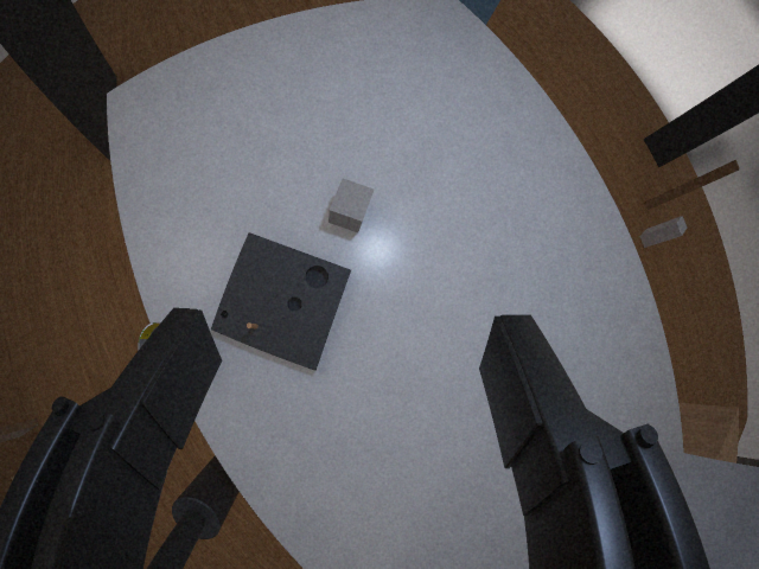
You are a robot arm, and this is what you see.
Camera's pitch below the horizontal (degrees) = 77
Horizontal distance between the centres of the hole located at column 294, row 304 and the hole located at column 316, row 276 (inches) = 2
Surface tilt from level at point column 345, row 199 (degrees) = 0
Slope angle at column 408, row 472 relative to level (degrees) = 0
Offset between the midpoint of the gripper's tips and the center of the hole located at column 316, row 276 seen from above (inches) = 3
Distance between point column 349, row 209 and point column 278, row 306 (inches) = 7
